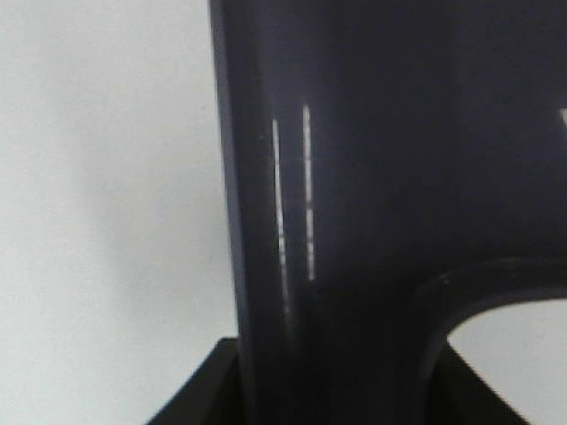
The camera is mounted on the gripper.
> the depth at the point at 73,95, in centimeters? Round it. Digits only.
18
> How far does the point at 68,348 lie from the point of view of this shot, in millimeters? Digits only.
197
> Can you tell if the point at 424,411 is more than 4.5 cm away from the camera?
yes
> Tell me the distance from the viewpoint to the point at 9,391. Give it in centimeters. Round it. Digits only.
21
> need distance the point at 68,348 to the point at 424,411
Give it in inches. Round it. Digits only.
5
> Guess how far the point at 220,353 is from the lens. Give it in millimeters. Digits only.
109
